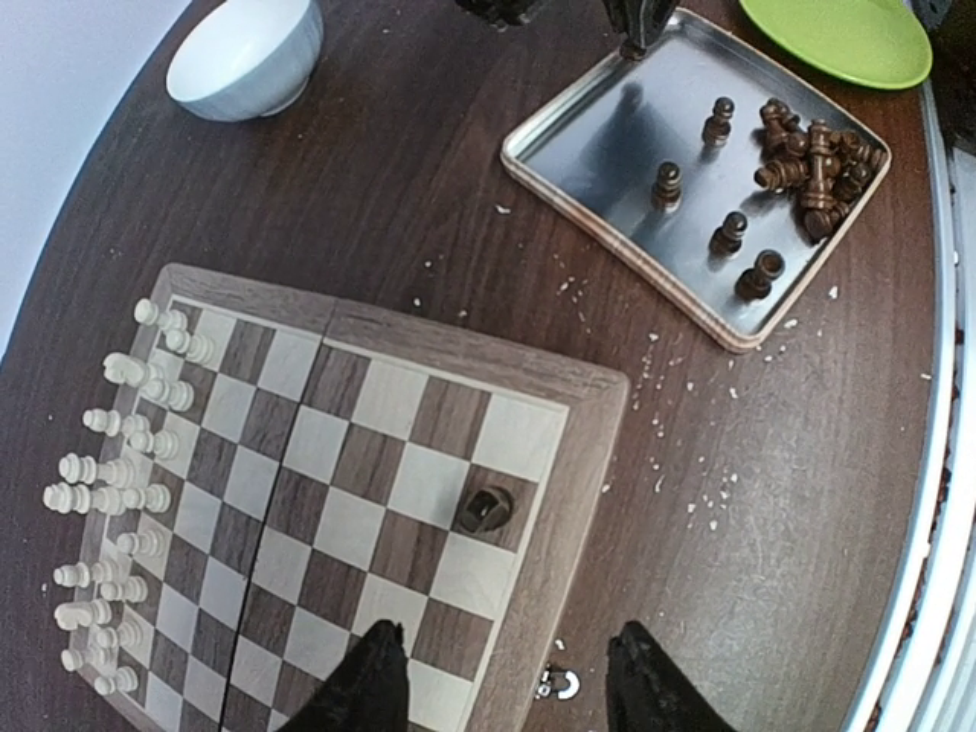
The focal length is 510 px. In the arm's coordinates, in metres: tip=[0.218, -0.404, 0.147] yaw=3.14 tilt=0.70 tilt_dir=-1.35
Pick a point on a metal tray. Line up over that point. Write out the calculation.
Metal tray: at (590, 151)
Going straight down, the gripper lands at: (556, 579)
Offset right in the picture: about 0.023 m
Offset up in the picture: about 0.215 m
Picture right, in the arm's axes = (cos(yaw), sin(yaw)) = (cos(3.14), sin(3.14)) = (-1.000, 0.002)
Picture up, in the arm's axes = (-sin(yaw), cos(yaw)) = (-0.002, -1.000)
Move = offset right * picture right + offset up * picture up = 0.023 * (-1.000, 0.002) + 0.215 * (-0.002, -1.000) = (-0.023, -0.215) m
New position = tip + move = (0.218, -0.404) + (-0.023, -0.215) = (0.195, -0.619) m
Distance to move = sqrt((-0.023)^2 + (-0.215)^2) = 0.216 m
Lined up already (within 0.02 m)? 0.216 >= 0.02, so no
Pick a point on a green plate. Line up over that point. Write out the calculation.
Green plate: at (865, 41)
Going straight down, the gripper lands at: (556, 579)
Offset right in the picture: about 0.234 m
Offset up in the picture: about 0.322 m
Picture right, in the arm's axes = (cos(yaw), sin(yaw)) = (cos(3.14), sin(3.14)) = (-1.000, 0.002)
Picture up, in the arm's axes = (-sin(yaw), cos(yaw)) = (-0.002, -1.000)
Move = offset right * picture right + offset up * picture up = 0.234 * (-1.000, 0.002) + 0.322 * (-0.002, -1.000) = (-0.235, -0.322) m
New position = tip + move = (0.218, -0.404) + (-0.235, -0.322) = (-0.017, -0.726) m
Distance to move = sqrt((-0.235)^2 + (-0.322)^2) = 0.399 m
Lined up already (within 0.02 m)? 0.399 >= 0.02, so no
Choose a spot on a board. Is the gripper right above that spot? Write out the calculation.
Board: at (343, 423)
Going straight down, the gripper lands at: (556, 579)
Offset right in the picture: about -0.096 m
Offset up in the picture: about 0.066 m
Picture right, in the arm's axes = (cos(yaw), sin(yaw)) = (cos(3.14), sin(3.14)) = (-1.000, 0.002)
Picture up, in the arm's axes = (-sin(yaw), cos(yaw)) = (-0.002, -1.000)
Move = offset right * picture right + offset up * picture up = -0.096 * (-1.000, 0.002) + 0.066 * (-0.002, -1.000) = (0.096, -0.066) m
New position = tip + move = (0.218, -0.404) + (0.096, -0.066) = (0.314, -0.470) m
Distance to move = sqrt(0.096^2 + (-0.066)^2) = 0.116 m
Lined up (within 0.02 m)? 0.116 >= 0.02, so no
